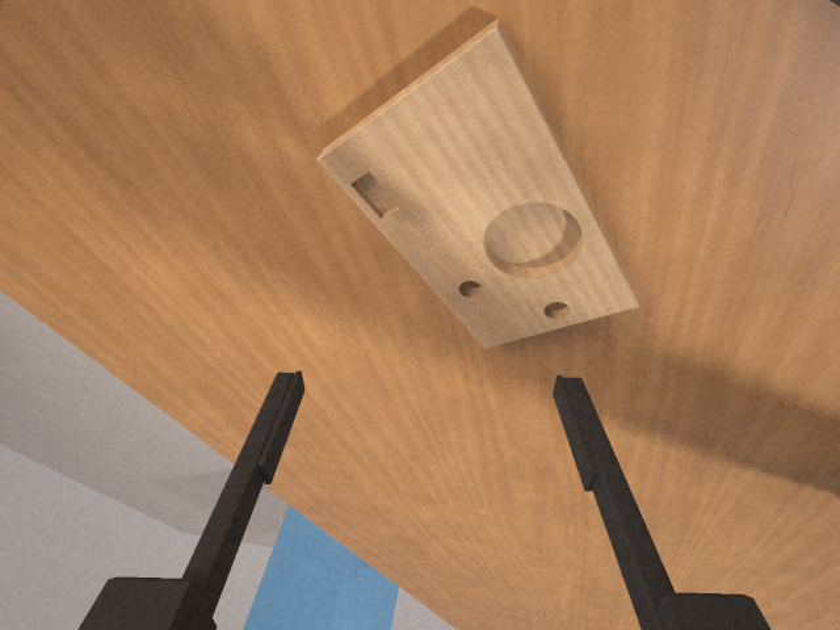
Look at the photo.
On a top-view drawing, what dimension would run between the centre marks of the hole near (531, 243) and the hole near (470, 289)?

40 mm.

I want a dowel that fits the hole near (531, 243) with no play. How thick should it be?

42 mm.

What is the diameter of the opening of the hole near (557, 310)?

13 mm.

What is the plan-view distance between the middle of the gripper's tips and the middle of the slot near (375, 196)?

43 mm.

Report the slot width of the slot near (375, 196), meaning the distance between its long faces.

11 mm.

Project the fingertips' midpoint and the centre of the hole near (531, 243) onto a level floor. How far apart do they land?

34 mm.

